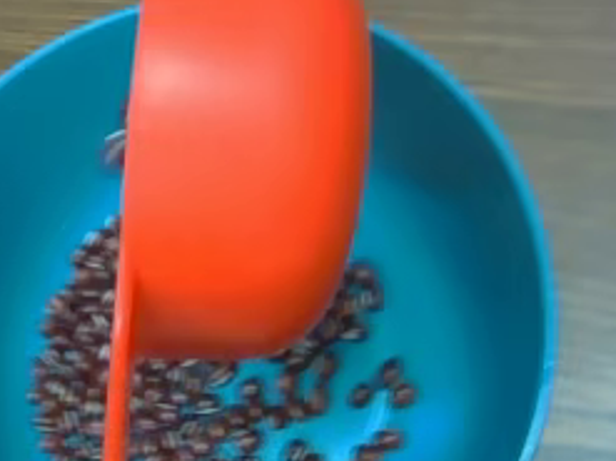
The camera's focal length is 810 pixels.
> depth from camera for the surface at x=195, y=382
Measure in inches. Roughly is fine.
9 inches
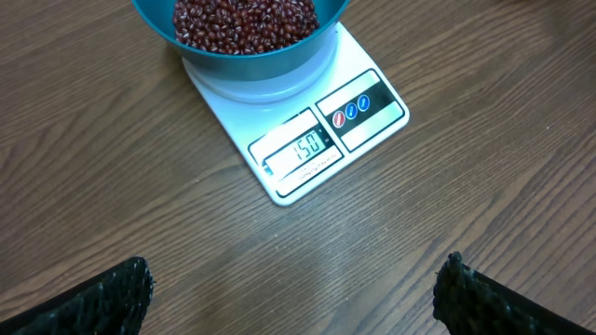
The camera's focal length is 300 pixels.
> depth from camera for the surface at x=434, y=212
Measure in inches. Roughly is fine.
11 inches
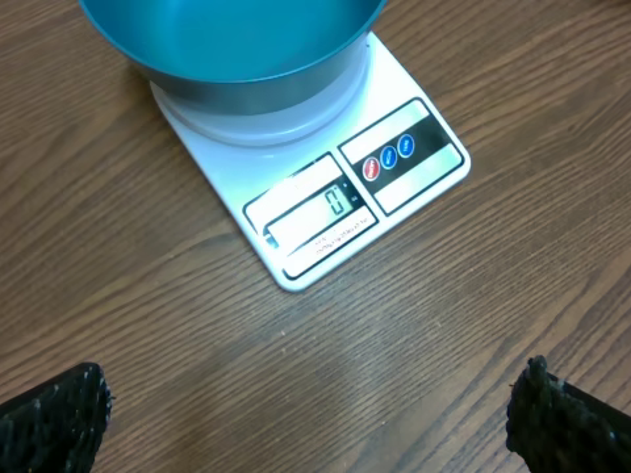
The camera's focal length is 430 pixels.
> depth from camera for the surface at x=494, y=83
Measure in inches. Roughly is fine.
12 inches
